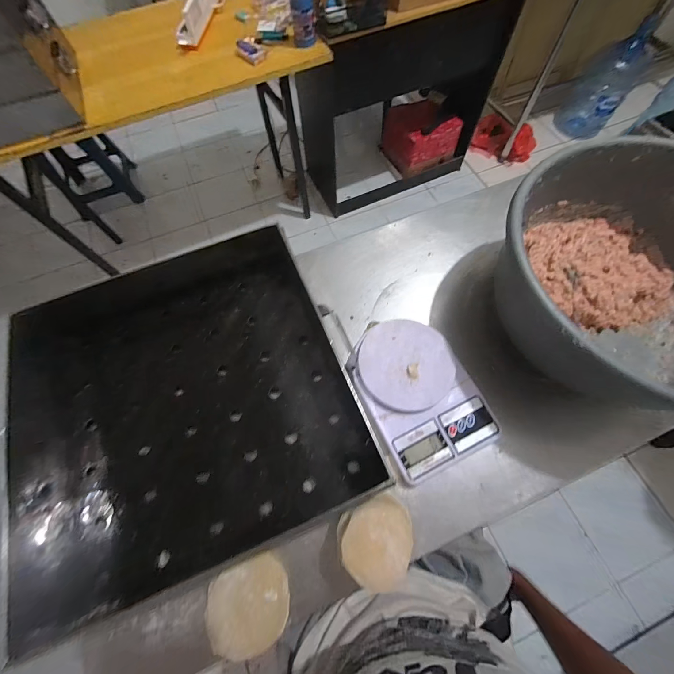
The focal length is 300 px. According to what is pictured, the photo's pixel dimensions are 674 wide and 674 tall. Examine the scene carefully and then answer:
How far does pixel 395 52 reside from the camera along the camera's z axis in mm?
1105

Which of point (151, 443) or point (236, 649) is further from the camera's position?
point (151, 443)

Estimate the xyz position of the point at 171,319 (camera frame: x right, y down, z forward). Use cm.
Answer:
(-26.8, -2.9, 48.5)

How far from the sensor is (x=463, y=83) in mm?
1301

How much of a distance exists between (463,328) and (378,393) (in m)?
0.206

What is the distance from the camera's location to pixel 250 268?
50.9cm

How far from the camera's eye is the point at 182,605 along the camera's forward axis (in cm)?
35.9

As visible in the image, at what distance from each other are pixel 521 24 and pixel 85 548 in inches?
102.29

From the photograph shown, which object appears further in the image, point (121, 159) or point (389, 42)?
point (121, 159)

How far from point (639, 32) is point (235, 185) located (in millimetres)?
2073

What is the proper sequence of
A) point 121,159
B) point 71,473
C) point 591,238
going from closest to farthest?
point 71,473
point 591,238
point 121,159

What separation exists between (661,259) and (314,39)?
3.548 ft

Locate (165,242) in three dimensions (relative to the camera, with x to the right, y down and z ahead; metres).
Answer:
(-0.903, -0.498, 1.580)

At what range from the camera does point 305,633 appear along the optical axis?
47.4cm

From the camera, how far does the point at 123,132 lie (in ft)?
5.742

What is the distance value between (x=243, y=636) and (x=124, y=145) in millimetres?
2333

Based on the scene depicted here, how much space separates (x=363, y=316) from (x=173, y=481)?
36.2 cm

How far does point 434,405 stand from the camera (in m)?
0.416

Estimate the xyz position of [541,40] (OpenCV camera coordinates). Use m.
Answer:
(1.054, -1.527, 1.542)

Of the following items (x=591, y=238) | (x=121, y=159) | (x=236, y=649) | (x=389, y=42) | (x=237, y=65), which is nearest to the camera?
(x=236, y=649)

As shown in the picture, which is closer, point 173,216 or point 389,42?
point 389,42

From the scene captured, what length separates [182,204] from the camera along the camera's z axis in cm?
172.7

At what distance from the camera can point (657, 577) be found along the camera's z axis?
1.036 meters
